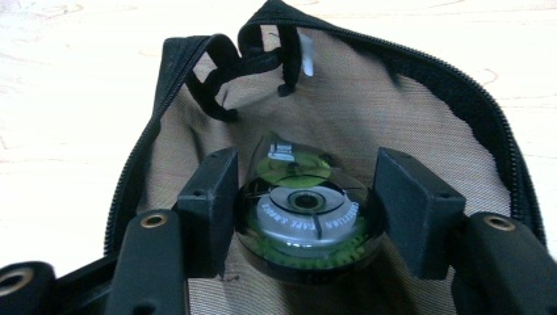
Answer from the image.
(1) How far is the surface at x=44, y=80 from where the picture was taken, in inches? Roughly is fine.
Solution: I'd say 10 inches.
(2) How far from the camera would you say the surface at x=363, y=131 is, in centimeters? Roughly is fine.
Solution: It's about 16 centimeters away.
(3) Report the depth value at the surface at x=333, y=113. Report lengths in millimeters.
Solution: It's roughly 169 millimeters from the lens.
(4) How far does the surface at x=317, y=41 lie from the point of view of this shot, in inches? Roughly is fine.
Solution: Around 8 inches.
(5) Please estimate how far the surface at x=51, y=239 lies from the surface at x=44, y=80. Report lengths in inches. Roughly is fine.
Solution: Just about 6 inches.
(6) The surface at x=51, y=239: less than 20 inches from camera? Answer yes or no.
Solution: Yes
